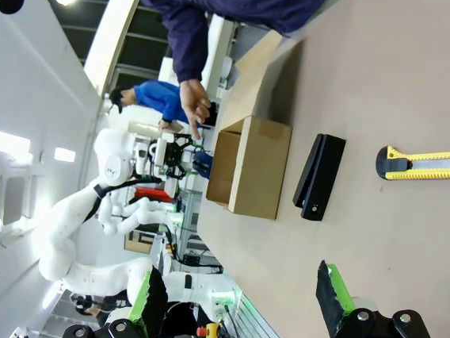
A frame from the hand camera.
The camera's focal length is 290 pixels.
<question>From the camera's view, would pushing the knife seen at (430,162) on its right side make it slide toward the stapler seen at (322,185)?</question>
<answer>yes</answer>
<question>To wedge a folded napkin into the gap between the knife seen at (430,162) and the stapler seen at (322,185), which side of the knife seen at (430,162) should it go against, from the camera's view: left or right?</question>
<answer>left</answer>
<question>Would a camera move just long enough to touch the stapler seen at (322,185) be too short to touch the knife seen at (430,162)?</question>
<answer>no</answer>
